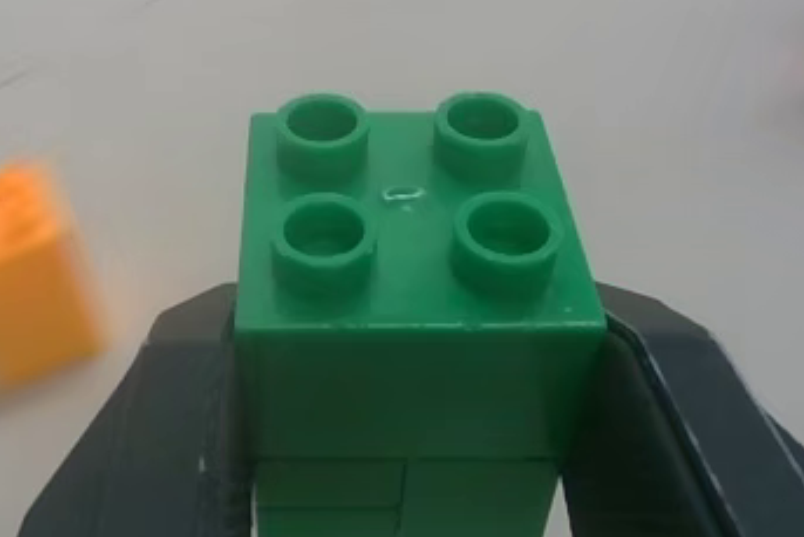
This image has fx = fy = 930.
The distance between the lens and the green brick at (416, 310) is 7.5 centimeters.
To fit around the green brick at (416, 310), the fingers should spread 3.0 centimeters.
